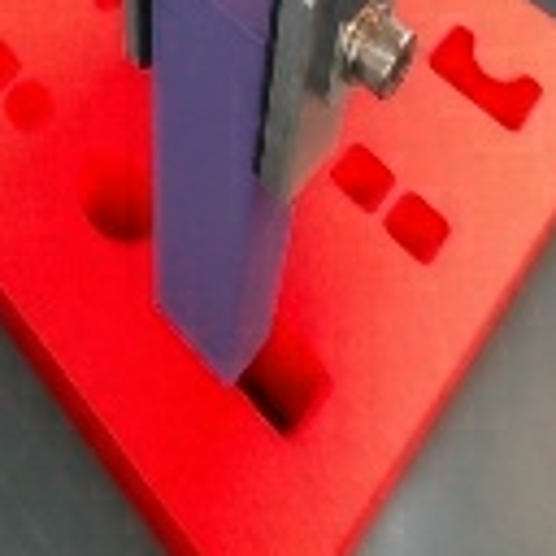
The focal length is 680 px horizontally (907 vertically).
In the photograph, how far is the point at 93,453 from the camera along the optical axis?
260mm

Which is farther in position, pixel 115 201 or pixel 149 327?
pixel 115 201

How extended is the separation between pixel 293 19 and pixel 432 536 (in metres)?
0.193

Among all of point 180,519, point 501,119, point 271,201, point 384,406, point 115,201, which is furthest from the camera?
point 501,119

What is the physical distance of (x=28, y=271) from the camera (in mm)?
234

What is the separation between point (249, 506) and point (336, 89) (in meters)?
0.120

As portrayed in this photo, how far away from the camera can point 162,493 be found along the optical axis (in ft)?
0.687

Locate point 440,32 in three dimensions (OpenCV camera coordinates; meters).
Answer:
(0.068, -0.079, 0.297)

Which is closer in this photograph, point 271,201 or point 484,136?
point 271,201

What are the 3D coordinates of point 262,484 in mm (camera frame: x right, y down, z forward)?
(-5, 47, 214)

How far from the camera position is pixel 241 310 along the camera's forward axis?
6.72 inches

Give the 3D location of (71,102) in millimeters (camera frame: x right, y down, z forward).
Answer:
(-83, -53, 265)

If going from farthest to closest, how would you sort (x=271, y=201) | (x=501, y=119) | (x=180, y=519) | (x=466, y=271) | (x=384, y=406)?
(x=501, y=119)
(x=466, y=271)
(x=384, y=406)
(x=180, y=519)
(x=271, y=201)

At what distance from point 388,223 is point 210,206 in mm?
123

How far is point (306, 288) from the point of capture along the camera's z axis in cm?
24.2

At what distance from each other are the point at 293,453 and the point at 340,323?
0.128 ft

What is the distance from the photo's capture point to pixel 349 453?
0.722 feet

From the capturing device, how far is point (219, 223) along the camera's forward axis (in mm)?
155

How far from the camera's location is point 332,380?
229 millimetres

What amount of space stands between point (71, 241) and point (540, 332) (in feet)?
0.638

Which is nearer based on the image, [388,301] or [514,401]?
[388,301]

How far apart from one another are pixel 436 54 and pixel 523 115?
0.132 ft

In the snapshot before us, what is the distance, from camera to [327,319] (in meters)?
0.238
